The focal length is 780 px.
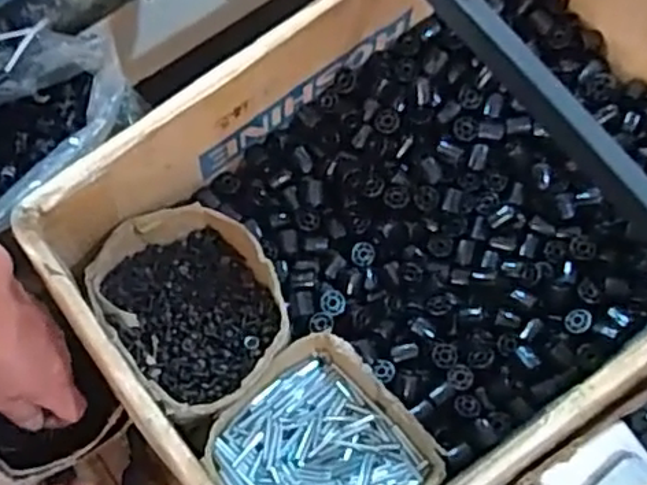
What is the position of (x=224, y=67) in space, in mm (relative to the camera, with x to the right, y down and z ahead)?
(-72, -121, 574)

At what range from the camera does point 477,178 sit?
27.60 inches

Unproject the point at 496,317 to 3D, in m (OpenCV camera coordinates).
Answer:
(0.144, 0.065, 0.658)

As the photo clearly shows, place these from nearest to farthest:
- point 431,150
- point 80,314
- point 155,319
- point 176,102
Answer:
point 80,314 → point 176,102 → point 155,319 → point 431,150

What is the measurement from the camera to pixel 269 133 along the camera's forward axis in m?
0.691

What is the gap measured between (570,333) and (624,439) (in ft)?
0.304

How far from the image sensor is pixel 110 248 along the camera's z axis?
0.639 meters

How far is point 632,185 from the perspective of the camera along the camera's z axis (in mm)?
526

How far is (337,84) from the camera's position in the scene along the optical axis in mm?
702

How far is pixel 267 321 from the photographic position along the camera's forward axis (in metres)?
0.653

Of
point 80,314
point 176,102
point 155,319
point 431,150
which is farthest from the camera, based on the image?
point 431,150

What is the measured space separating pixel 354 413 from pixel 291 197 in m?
0.197

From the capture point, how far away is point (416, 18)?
2.350 ft

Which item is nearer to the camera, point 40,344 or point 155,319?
point 40,344

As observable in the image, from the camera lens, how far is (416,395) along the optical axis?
625 mm

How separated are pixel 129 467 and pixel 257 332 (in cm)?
17.2

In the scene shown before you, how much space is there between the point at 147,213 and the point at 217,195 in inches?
2.86

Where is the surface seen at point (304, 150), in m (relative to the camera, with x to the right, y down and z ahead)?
(-0.018, -0.078, 0.709)

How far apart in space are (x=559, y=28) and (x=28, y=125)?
463 mm

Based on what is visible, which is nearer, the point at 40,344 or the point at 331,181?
the point at 40,344

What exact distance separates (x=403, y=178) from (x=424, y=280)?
0.092m

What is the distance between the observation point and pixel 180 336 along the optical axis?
64.2 cm

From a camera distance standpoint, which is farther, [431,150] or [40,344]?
[431,150]
